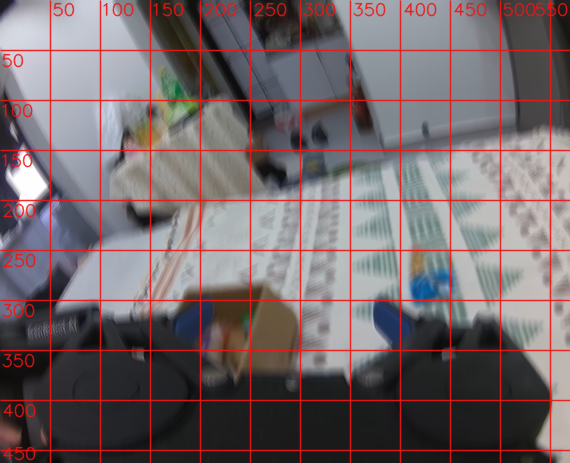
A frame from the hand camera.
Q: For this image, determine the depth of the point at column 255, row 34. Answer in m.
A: 2.40
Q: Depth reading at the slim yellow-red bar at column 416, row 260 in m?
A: 0.35
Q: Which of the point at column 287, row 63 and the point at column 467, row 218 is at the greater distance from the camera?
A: point at column 287, row 63
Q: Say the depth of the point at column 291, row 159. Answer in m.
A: 1.92
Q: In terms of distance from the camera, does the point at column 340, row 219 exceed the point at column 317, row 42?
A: No
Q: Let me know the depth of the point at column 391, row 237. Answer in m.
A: 0.42
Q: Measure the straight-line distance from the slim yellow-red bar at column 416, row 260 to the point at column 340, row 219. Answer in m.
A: 0.19
